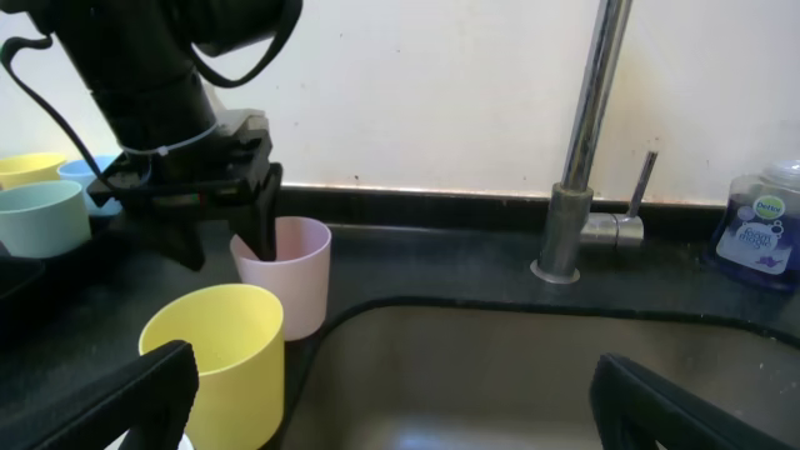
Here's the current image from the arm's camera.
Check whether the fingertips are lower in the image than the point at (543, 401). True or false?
false

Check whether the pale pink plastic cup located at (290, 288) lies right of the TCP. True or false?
false

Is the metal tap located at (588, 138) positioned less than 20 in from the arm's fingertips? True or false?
true

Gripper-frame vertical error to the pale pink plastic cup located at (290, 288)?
down: 4.1 in

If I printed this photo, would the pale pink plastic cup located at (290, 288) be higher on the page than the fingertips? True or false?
true

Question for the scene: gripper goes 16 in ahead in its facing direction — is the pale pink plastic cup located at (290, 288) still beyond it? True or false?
false

